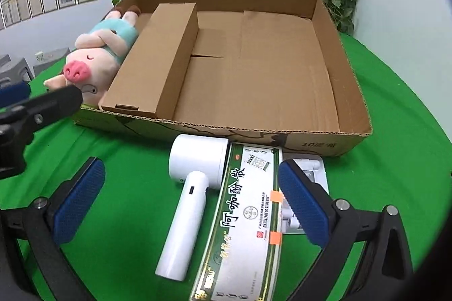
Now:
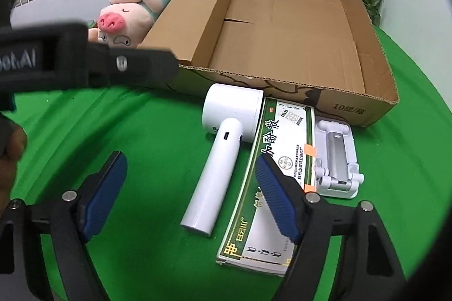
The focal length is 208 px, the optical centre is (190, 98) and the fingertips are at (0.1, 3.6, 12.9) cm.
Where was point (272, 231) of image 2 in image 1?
[238, 277]
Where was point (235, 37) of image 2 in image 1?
[202, 75]
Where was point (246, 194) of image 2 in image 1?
[212, 244]
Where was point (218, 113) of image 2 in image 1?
[184, 165]
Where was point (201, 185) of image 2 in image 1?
[171, 234]
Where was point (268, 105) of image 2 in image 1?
[234, 152]
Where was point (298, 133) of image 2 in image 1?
[264, 180]
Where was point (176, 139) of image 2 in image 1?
[146, 187]
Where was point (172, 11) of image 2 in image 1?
[136, 55]
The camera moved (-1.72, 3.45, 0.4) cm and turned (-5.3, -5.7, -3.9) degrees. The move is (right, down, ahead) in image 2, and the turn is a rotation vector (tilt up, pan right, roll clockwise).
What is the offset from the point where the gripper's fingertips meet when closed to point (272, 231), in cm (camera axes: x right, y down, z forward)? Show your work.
In image 1: (238, 277)
Lens distortion: too large to triangulate
Depth by eye: about 11.1 cm
Right of the camera: about 5.5 cm
Down from the camera: about 9.0 cm
Offset = (right, down, depth) - fingertips = (5.5, 9.0, 11.1) - (0.1, 3.6, 12.9) = (5.4, 5.4, -1.8) cm
Between the fingers? no
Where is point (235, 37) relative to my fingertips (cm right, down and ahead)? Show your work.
In image 1: (202, 75)
Lens distortion: too large to triangulate
Depth by eye: about 32.9 cm
Right of the camera: about 7.5 cm
Down from the camera: about -10.1 cm
Offset = (right, down, depth) - fingertips = (7.5, -10.1, 32.9) - (0.1, 3.6, 12.9) = (7.4, -13.7, 20.0) cm
Between the fingers? no
